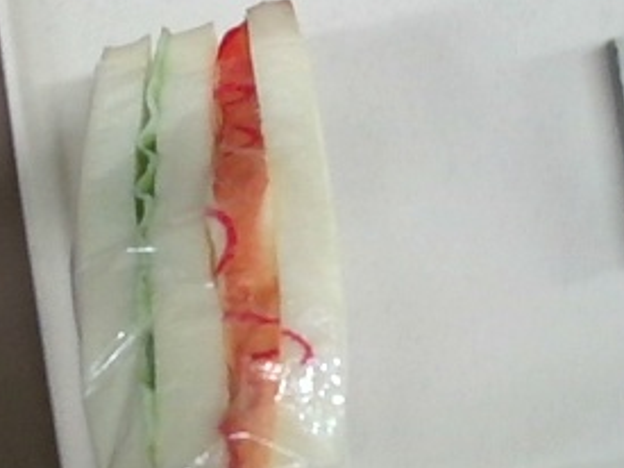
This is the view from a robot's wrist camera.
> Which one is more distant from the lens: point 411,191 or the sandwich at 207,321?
point 411,191
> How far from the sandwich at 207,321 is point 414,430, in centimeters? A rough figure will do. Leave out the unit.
17
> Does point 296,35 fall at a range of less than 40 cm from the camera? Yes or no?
yes
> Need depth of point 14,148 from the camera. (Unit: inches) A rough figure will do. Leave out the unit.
10
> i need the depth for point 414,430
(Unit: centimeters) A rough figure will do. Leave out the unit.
30
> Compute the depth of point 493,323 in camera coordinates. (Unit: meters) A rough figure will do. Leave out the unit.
0.30
